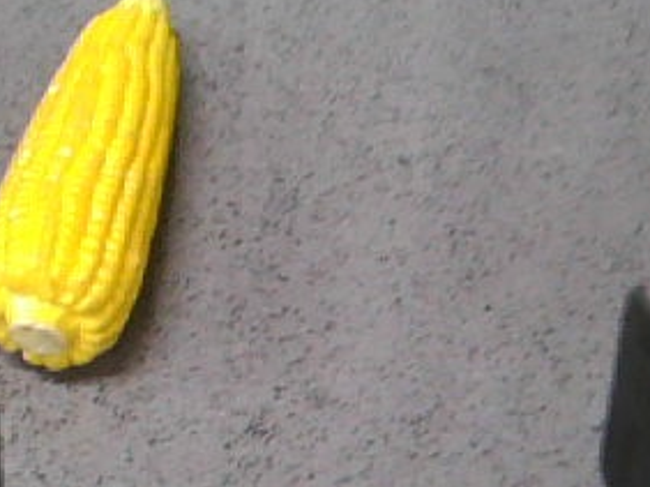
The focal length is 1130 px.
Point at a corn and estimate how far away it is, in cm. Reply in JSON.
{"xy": [58, 264], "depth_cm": 33.4}
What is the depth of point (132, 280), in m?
0.350
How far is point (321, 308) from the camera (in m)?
0.385
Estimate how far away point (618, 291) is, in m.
0.400
